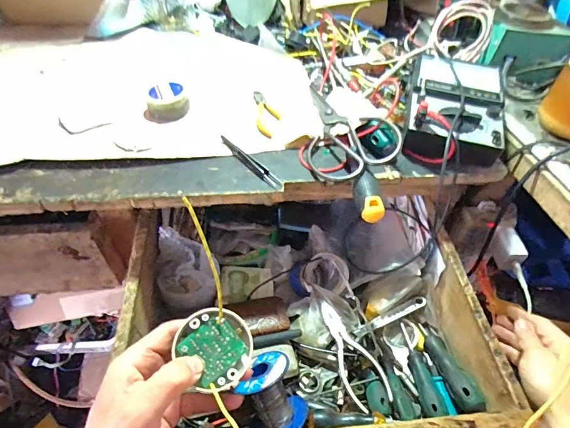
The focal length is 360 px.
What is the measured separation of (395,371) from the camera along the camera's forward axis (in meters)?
0.430

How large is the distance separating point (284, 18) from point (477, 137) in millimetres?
435

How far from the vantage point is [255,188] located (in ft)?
1.279

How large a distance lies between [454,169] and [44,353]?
91.3cm

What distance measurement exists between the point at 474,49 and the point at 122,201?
54.8cm

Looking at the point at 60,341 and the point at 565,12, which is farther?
the point at 60,341

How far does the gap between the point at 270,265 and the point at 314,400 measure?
18.4cm

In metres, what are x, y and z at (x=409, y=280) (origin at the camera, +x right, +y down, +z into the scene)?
(0.163, 0.087, 0.466)

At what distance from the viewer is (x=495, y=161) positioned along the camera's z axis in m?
0.421

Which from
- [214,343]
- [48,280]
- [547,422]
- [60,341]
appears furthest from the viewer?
[60,341]

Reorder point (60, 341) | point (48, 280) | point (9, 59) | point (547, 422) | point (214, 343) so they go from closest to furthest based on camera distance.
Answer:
point (214, 343), point (547, 422), point (48, 280), point (9, 59), point (60, 341)

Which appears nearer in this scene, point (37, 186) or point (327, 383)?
point (37, 186)

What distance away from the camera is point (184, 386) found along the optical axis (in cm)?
25.9

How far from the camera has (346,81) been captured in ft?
1.632

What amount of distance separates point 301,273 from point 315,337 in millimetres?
87

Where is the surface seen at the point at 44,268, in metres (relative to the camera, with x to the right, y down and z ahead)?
(-0.307, 0.070, 0.459)

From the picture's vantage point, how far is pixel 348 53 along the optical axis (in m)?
0.553

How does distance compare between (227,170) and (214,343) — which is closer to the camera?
(214,343)

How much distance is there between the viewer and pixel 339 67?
0.512 m

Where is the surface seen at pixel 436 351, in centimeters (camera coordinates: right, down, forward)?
(18.1, 16.4, 42.2)

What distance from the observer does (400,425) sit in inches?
12.33

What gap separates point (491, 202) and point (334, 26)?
0.358 metres

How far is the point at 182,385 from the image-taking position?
0.844ft
